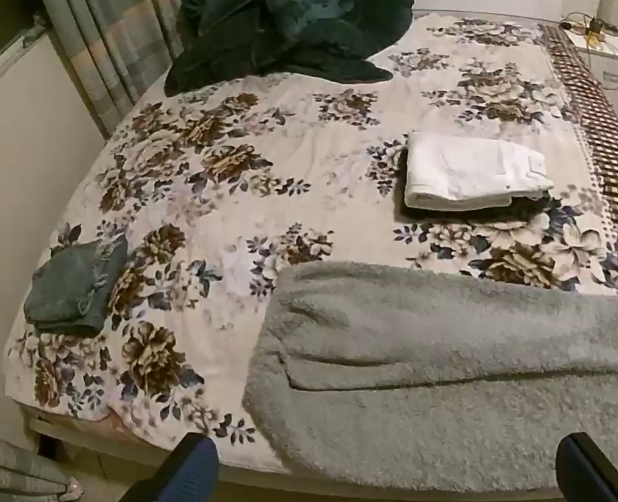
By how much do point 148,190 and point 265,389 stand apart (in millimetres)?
585

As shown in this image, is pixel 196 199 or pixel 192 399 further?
pixel 196 199

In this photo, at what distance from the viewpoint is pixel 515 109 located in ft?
2.80

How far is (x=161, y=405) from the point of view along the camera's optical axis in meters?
0.61

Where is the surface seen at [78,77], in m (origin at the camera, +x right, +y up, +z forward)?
(-0.796, 0.601, 1.132)

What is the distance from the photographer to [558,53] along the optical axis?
3.388ft

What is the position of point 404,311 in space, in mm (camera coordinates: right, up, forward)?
(142, -90, 592)

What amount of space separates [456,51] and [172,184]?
0.89m

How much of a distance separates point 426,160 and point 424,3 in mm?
1075

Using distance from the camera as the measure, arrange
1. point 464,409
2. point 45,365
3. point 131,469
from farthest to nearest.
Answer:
point 131,469 → point 45,365 → point 464,409

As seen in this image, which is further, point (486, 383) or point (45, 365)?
point (45, 365)

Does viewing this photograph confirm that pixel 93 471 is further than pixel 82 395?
Yes

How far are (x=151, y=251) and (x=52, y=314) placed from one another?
250 mm

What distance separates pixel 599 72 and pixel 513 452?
1439 mm

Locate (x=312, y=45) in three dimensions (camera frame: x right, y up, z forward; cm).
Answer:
(-1.3, 58.0, 105.2)

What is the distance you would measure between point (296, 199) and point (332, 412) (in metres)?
0.41

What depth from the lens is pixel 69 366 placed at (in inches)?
27.24

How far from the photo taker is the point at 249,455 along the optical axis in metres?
0.55

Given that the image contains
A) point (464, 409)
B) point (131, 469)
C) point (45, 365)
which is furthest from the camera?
point (131, 469)

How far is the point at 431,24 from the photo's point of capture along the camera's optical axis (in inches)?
48.74

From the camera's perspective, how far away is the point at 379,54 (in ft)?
3.69

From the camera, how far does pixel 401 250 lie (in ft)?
2.17

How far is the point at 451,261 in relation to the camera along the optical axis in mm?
628
